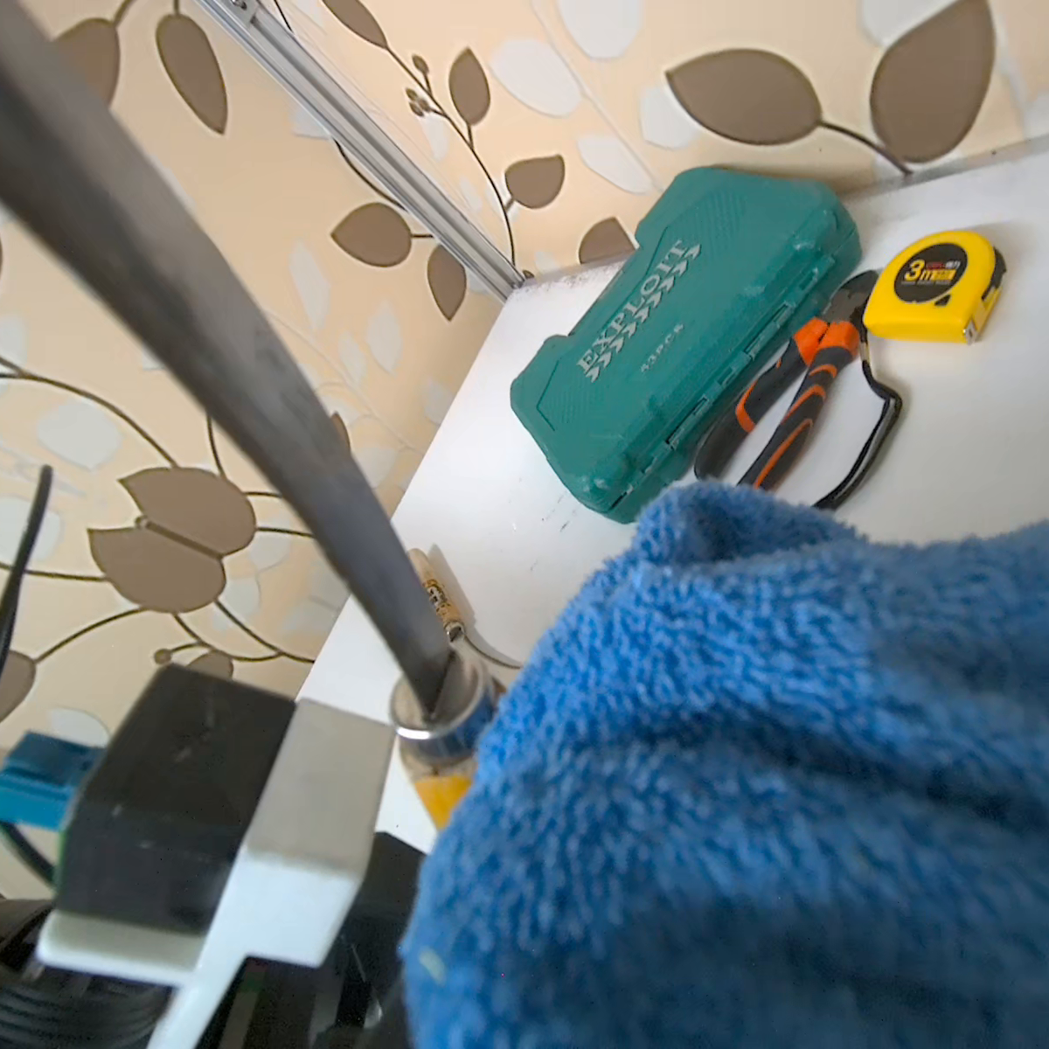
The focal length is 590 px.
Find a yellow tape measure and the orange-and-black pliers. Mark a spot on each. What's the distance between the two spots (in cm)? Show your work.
Yellow tape measure: at (939, 286), depth: about 30.9 cm
Orange-and-black pliers: at (823, 347), depth: about 35.3 cm
Offset in the image plane: about 4.4 cm
Depth offset = 35.3 - 30.9 = 4.4 cm
Distance = sqrt(offset in the image plane^2 + depth offset^2) = sqrt(4.4^2 + 4.4^2) = 6.2 cm
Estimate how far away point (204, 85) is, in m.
0.62
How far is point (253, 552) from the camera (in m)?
0.72
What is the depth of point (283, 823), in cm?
10.0
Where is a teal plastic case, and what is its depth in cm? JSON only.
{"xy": [746, 253], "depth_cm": 38.0}
